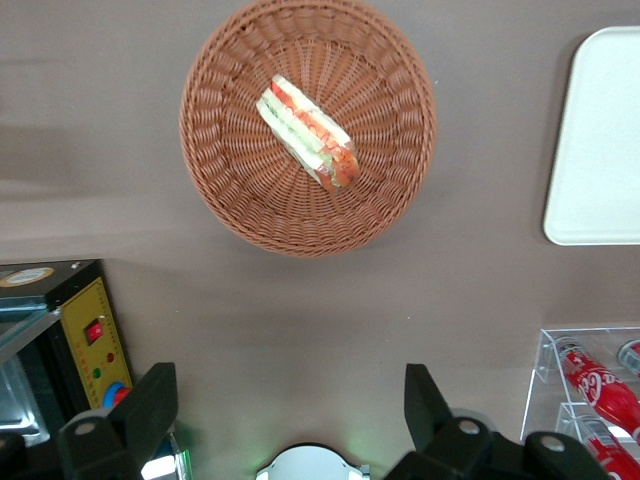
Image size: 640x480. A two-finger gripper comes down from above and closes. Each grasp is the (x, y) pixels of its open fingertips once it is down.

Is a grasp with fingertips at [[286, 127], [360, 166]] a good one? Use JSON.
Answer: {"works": false, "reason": "slips"}

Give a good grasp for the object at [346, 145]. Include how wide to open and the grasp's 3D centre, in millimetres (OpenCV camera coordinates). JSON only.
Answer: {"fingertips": [[287, 166], [361, 128]], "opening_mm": 85, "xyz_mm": [1, -100, 397]}

